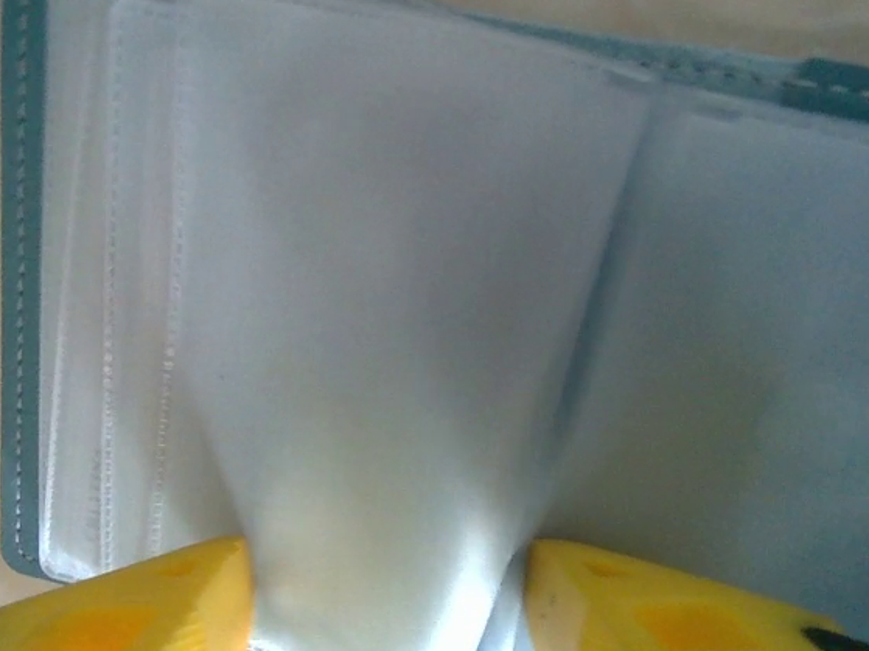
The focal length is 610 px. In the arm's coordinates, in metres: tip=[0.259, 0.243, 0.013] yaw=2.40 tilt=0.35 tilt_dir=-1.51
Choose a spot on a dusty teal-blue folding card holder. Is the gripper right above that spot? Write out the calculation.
Dusty teal-blue folding card holder: at (17, 269)
Where the gripper would land: (394, 568)
Error right in the image ≈ -0.067 m
Error up in the image ≈ 0.045 m
Image right, in the arm's axes = (cos(yaw), sin(yaw)) = (cos(2.40), sin(2.40)) = (-0.737, 0.675)
Image up, in the arm's axes = (-sin(yaw), cos(yaw)) = (-0.675, -0.737)
Move = error right × image right + error up × image up = -0.067 × (-0.737, 0.675) + 0.045 × (-0.675, -0.737) = (0.019, -0.078) m
Goal = tip + move = (0.259, 0.243) + (0.019, -0.078) = (0.278, 0.165) m
Distance to move = √(0.019² + (-0.078)²) = 0.080 m
Lined up (within 0.02 m)? 0.080 ≥ 0.02, so no
